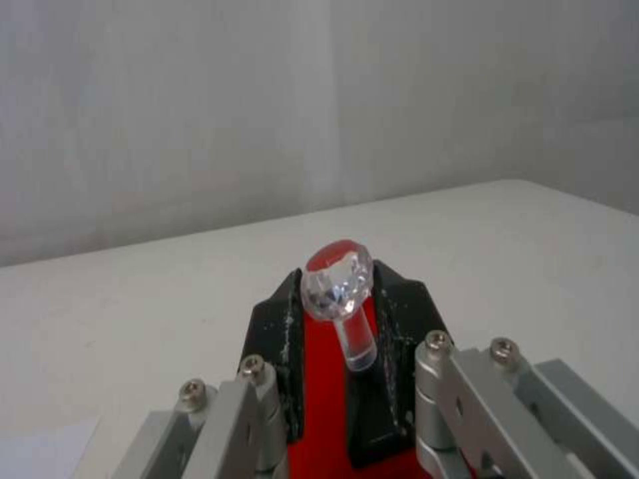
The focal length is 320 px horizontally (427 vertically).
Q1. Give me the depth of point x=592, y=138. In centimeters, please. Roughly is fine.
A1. 49 cm or so.

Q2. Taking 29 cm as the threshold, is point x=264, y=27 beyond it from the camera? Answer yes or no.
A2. yes

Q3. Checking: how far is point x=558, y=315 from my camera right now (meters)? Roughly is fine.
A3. Close to 0.22 m.

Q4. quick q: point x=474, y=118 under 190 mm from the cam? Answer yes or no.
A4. no

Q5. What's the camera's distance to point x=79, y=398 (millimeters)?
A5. I'd say 190 mm.

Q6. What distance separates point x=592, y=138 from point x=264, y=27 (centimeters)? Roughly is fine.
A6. Around 50 cm, point to point.

